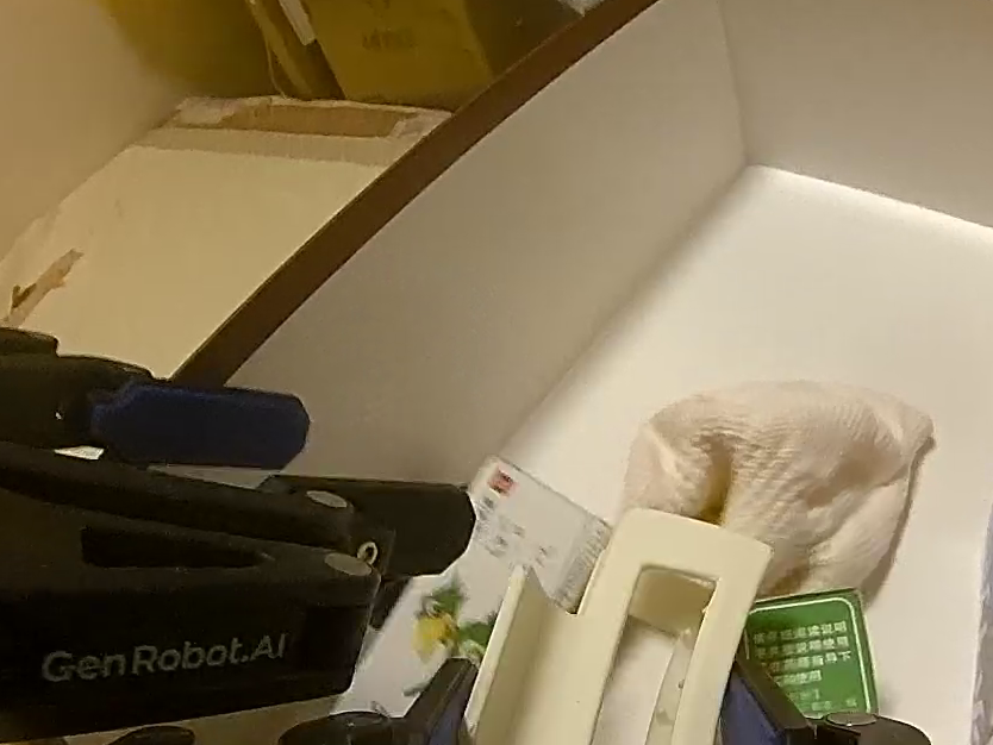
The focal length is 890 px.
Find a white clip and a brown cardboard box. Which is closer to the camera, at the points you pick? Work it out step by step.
White clip: at (534, 705), depth ≈ 13.1 cm
Brown cardboard box: at (414, 23), depth ≈ 96.5 cm
Compare the depths: 13.1 < 96.5
Closer to the camera: white clip
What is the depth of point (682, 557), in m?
0.143
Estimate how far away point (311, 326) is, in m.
0.228
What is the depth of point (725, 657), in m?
0.132
